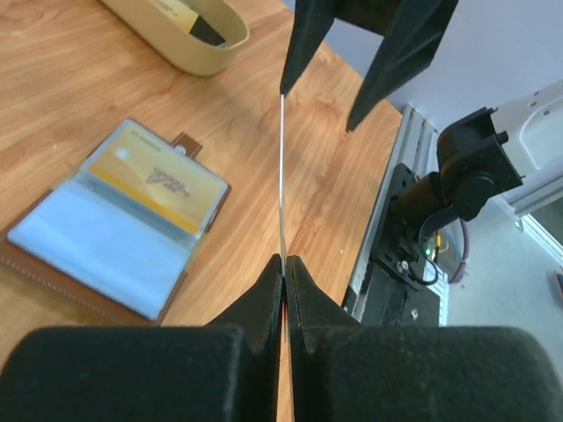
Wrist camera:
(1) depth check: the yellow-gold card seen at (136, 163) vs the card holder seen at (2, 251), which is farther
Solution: That would be the yellow-gold card.
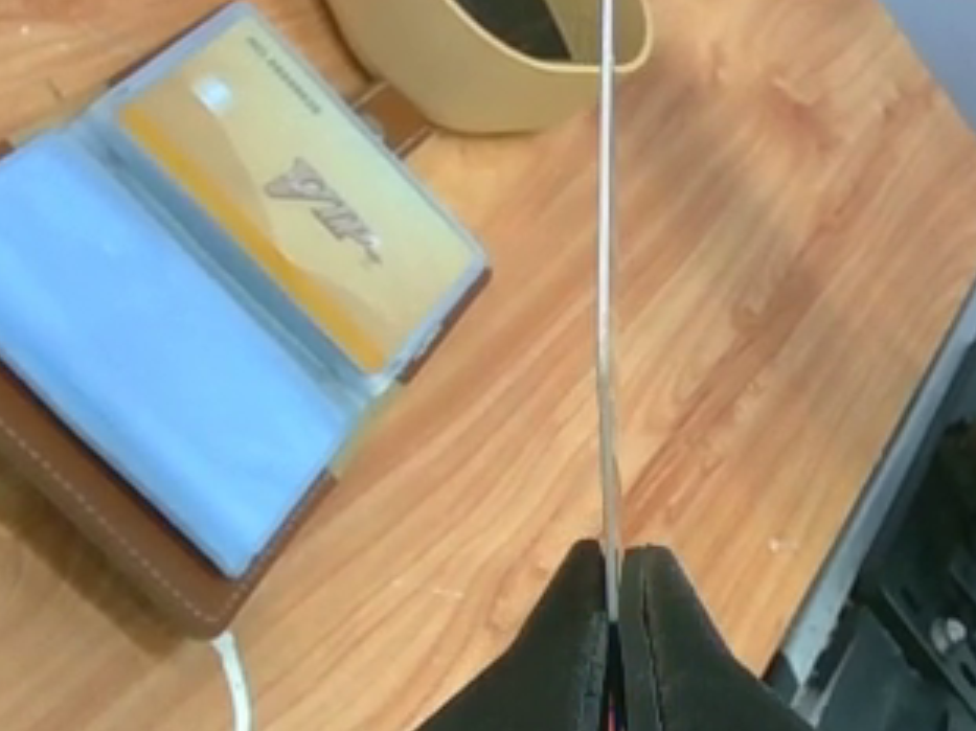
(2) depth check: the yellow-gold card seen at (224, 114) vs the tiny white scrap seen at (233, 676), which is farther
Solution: That would be the yellow-gold card.
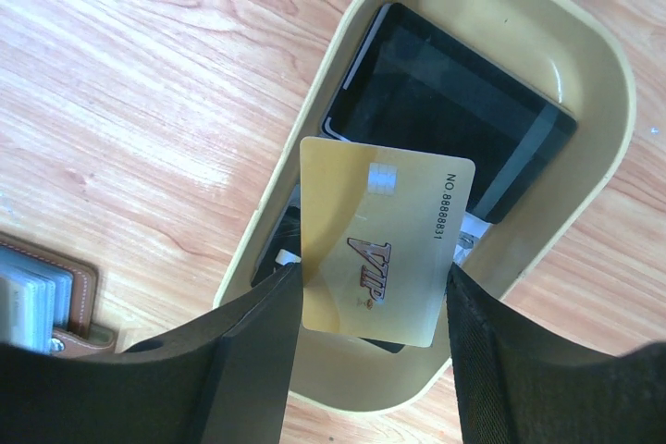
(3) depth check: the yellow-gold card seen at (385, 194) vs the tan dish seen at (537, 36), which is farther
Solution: That would be the tan dish.
